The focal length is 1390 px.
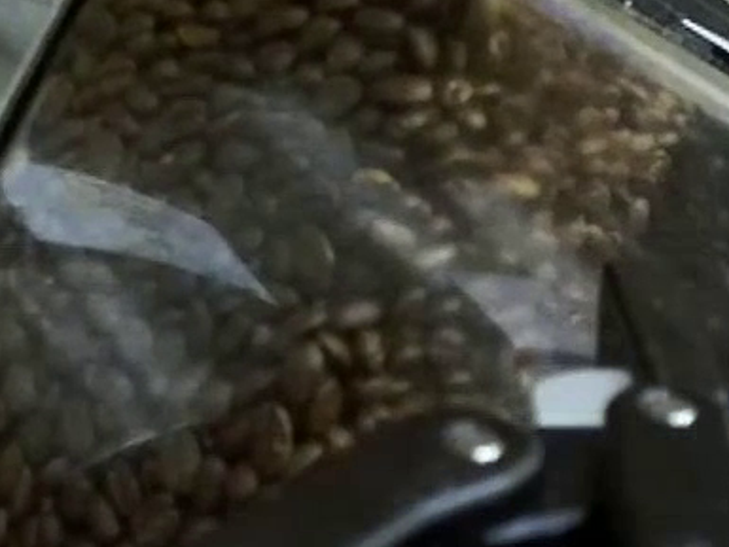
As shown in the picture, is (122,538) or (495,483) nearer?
(495,483)

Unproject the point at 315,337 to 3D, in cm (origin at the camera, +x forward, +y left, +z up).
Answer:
(22.9, 0.8, -1.0)

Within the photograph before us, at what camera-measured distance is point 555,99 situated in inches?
8.17

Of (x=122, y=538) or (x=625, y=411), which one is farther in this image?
(x=122, y=538)

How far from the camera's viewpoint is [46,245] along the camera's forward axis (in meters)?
0.266

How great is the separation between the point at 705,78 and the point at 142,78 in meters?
0.108

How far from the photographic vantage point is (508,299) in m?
0.211

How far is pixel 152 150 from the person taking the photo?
252 mm

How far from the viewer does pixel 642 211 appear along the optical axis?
7.76 inches

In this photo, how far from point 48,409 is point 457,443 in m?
0.157

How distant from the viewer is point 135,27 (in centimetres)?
25.7

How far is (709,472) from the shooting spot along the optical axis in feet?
0.372

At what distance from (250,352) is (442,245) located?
4.0 centimetres

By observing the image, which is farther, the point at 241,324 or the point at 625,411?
the point at 241,324

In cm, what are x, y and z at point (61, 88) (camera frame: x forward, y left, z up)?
(26.7, 5.8, 3.6)

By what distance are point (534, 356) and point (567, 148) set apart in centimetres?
3.1

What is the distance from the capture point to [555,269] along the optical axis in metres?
0.206

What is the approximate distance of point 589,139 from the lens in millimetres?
204

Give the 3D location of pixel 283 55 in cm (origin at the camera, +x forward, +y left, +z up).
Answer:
(23.5, 1.4, 3.7)

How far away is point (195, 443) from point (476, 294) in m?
0.059

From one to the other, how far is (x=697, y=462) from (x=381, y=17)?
125 millimetres
